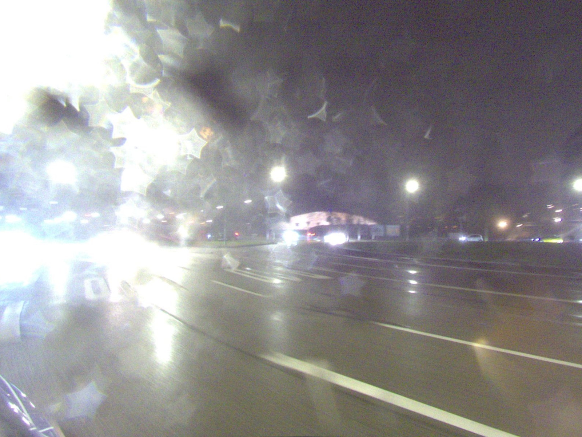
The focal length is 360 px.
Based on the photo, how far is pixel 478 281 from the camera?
9.72m

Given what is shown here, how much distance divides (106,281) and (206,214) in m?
44.4

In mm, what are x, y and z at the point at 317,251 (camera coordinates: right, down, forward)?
(1774, 2120, 24271)

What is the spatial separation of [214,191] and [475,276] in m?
23.2

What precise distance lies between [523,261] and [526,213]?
61.3 m

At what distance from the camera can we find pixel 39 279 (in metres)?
11.3

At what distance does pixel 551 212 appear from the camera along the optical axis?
6278 centimetres

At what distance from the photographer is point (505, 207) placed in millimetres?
63850

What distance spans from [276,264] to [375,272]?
5.01m

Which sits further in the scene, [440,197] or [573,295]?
[440,197]

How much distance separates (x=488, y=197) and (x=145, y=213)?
196 feet

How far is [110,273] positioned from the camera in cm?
1294

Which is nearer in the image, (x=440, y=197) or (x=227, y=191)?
(x=227, y=191)

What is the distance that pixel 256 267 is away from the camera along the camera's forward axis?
14.3 metres

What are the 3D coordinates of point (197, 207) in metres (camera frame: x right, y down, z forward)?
(-13.80, -1.61, 54.14)

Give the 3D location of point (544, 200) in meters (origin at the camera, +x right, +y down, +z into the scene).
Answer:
(45.03, -3.13, 62.77)

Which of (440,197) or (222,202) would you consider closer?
(222,202)

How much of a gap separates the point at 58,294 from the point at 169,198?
4007 cm

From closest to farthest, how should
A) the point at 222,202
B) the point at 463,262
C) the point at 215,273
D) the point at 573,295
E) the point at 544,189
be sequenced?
the point at 573,295 < the point at 215,273 < the point at 463,262 < the point at 222,202 < the point at 544,189

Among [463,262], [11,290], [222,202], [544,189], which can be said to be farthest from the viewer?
[544,189]

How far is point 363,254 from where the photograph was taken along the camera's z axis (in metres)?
20.2

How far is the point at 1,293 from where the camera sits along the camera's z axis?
883 centimetres

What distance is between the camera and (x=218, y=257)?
2036 centimetres
